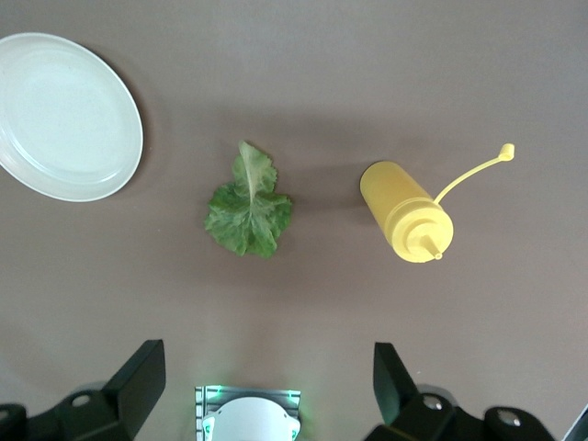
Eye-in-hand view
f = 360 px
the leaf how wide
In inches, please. Close to 4.3in.
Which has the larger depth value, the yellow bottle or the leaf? The more distant is the leaf.
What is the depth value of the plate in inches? I'd say 17.8in.
